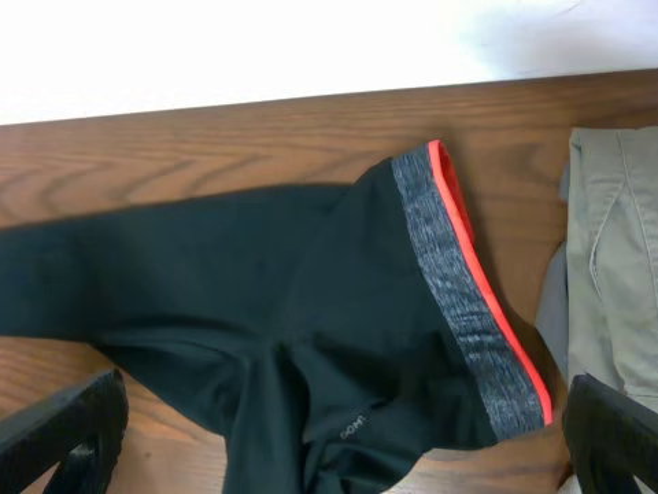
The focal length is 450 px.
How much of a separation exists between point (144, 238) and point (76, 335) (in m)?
0.13

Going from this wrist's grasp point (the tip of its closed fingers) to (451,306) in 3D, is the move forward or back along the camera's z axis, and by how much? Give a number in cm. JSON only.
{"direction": "forward", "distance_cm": 27.0}

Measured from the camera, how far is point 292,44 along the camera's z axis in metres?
0.39

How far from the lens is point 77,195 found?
1.768 feet

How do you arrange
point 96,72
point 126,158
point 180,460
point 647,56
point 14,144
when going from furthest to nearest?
point 14,144, point 126,158, point 96,72, point 180,460, point 647,56

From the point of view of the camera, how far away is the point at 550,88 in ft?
1.29

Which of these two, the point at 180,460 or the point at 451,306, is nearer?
the point at 451,306

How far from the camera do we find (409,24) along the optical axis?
0.35 meters

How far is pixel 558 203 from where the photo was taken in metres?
0.37

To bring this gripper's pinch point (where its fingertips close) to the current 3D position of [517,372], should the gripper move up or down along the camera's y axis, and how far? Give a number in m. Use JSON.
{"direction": "down", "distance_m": 0.062}

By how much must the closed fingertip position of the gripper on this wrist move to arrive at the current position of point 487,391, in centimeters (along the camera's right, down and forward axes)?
(12.1, 7.9, 24.9)

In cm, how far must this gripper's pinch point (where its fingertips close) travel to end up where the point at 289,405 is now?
32.4

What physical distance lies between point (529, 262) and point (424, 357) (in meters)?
0.12

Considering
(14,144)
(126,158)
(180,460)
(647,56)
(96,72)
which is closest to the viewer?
(647,56)

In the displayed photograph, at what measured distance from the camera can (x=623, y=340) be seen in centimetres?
30.2

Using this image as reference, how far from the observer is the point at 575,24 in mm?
331

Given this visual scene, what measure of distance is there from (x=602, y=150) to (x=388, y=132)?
0.19 meters

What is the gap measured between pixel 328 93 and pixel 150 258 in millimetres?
260

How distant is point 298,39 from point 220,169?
0.17 meters

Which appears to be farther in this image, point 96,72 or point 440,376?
point 96,72

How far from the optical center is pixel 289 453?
385mm

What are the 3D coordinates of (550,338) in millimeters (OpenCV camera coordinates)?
(176, 72, 345)

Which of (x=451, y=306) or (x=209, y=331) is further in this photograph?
(x=209, y=331)

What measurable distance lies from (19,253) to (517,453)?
580 millimetres

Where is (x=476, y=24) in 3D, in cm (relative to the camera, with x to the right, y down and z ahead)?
(11.6, -17.5, 34.2)

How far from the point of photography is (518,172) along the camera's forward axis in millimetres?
388

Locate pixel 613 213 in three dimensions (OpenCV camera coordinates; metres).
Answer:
(0.208, -0.025, 0.315)
